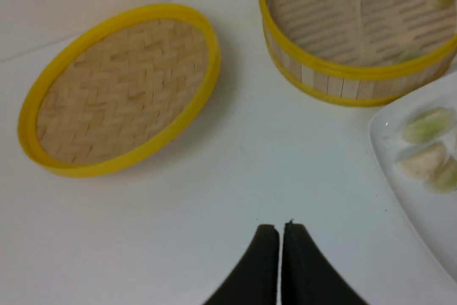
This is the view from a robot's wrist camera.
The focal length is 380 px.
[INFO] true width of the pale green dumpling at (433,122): 3 centimeters
